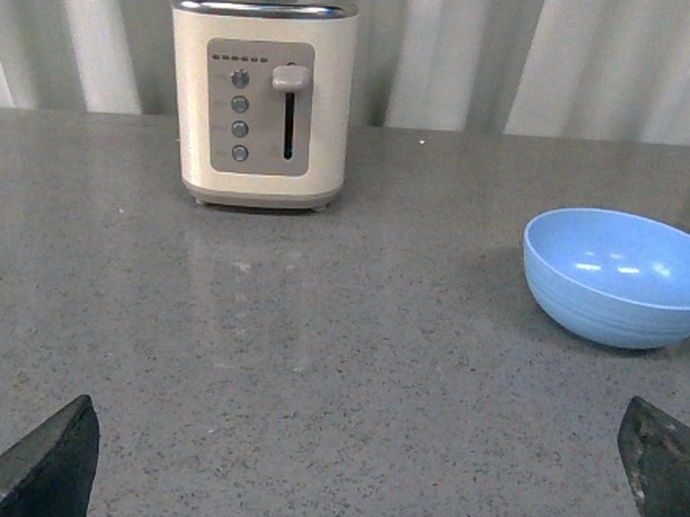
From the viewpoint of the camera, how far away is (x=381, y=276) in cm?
49.4

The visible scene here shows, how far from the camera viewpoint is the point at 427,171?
2.281 ft

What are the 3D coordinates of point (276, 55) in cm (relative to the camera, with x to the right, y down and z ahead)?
(-5.3, -15.7, 49.0)

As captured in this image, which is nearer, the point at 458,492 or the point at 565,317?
the point at 458,492

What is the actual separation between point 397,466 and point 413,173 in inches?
16.37

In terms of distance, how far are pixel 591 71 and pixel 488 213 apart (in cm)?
32.1

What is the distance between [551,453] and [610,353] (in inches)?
4.53

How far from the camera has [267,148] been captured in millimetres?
528

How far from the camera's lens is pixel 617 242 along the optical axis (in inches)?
19.33

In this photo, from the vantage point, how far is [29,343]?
384 mm

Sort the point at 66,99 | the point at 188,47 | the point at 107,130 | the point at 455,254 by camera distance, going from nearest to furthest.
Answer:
1. the point at 188,47
2. the point at 455,254
3. the point at 107,130
4. the point at 66,99

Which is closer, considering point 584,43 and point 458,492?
point 458,492

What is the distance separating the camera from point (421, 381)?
1.273 feet

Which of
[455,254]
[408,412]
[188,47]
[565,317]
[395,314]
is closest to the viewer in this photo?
[408,412]

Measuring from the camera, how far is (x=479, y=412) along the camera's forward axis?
0.367 m

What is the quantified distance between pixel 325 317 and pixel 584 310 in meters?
0.167

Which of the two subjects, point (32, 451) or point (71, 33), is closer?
point (32, 451)

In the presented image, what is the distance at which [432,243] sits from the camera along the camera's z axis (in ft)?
1.797

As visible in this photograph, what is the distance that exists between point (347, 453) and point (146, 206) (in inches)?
13.41

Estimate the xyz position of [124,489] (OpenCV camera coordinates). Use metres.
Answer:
(-0.109, 0.114, 0.296)

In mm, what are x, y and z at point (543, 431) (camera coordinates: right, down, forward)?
(112, 98, 359)

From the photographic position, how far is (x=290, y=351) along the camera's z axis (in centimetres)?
40.2

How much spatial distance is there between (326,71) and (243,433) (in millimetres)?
298
